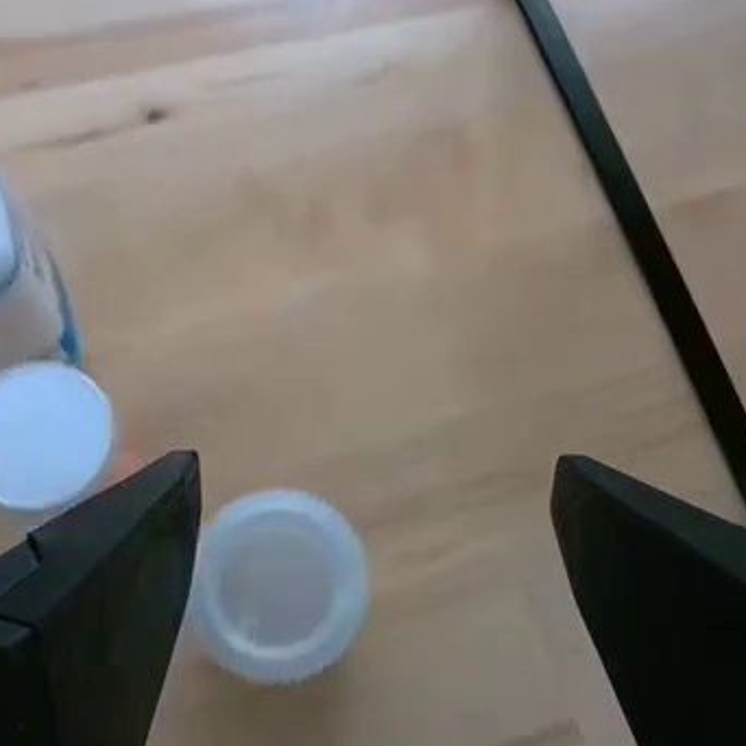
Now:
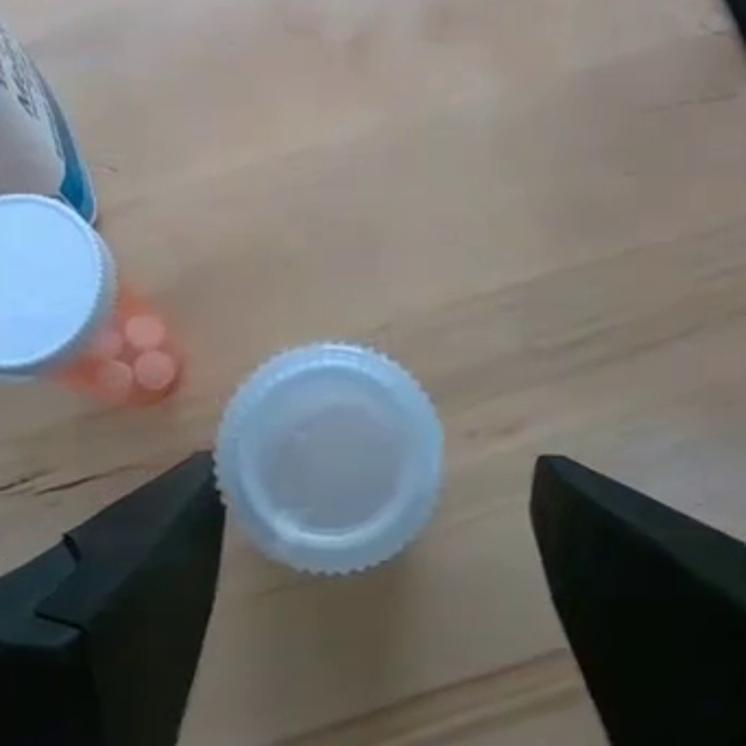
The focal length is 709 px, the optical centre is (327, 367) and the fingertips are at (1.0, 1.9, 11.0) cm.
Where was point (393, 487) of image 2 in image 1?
[326, 610]
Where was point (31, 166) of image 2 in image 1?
[39, 326]
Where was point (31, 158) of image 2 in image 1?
[40, 319]
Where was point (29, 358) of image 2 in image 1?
[45, 501]
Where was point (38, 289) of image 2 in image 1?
[57, 442]
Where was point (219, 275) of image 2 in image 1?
[190, 415]
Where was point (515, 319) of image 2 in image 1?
[439, 457]
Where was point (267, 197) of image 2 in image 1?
[232, 347]
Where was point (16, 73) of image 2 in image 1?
[33, 252]
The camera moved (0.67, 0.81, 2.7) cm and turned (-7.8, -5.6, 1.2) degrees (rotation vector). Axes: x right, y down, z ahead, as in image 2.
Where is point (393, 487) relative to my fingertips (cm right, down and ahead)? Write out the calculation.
Match in image 1: (326, 610)
Lens distortion: small
Corrected for the turn = (326, 610) rotated by (7.8, 5.6, -1.2) degrees = (398, 506)
Parallax in y = 506 − 487 = 19 px
Pixels from centre = 506 − 367 = 139 px
Depth = (focal length × move down − pixels from centre × move ahead) / parallax = (709 × 0.81 − 139 × 2.7) / 19 = (574.29 − 375.3) / 19 = 198.99 / 19 = 10.5 cm
Right of the camera = (x − centre x) × depth / focal length = (393 − 327) × 10.5 / 709 = 1.0 cm
Down from the camera = (y − centre y) × depth / focal length = (487 − 367) × 10.5 / 709 = 1.8 cm
From the fingertips = (right, down, depth) − fingertips = (1.0, 1.8, 10.5) − (1.0, 1.9, 11.0) = (0.0, -0.1, -0.5) cm
Is that point where the fingertips would close? yes
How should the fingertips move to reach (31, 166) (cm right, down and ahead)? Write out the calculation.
Match in image 1: (39, 326)
Lens distortion: small
Corrected for the turn = (39, 326) rotated by (7.8, 5.6, -1.2) degrees = (111, 236)
Parallax in x = 111 − 31 = 80 px
Pixels from centre = 111 − 327 = -216 px
Depth = (focal length × move right − pixels from centre × move ahead) / parallax = (709 × 0.67 − (-216) × 2.7) / 80 = (475.03 − (-583.2)) / 80 = 1058.23 / 80 = 13.2 cm
Right of the camera = (x − centre x) × depth / focal length = (31 − 327) × 13.2 / 709 = -5.5 cm
Down from the camera = (y − centre y) × depth / focal length = (166 − 367) × 13.2 / 709 = -3.7 cm
From the fingertips = (right, down, depth) − fingertips = (-5.5, -3.7, 13.2) − (1.0, 1.9, 11.0) = (-6.5, -5.6, 2.2) cm
Is that point where the fingertips would close? no
